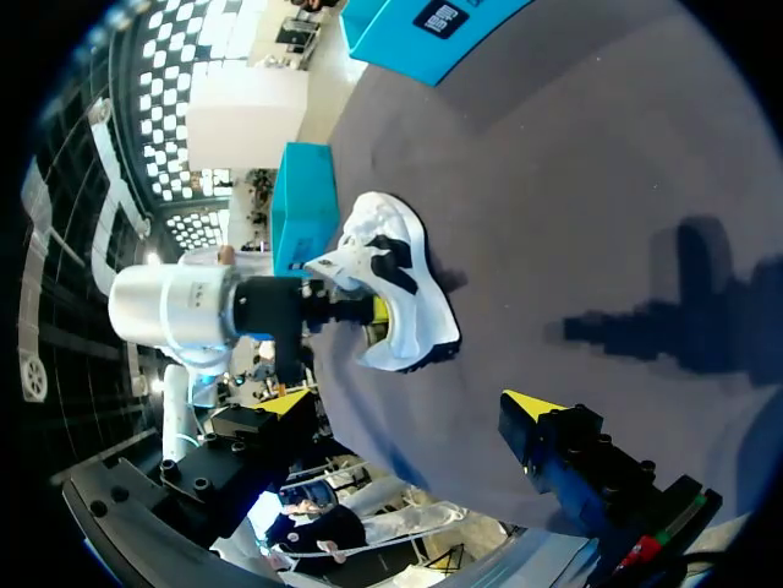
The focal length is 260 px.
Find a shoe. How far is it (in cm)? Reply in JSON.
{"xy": [416, 324], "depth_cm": 30.5}
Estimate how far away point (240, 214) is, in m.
5.973
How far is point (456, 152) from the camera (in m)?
0.284
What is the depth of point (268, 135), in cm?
417.9
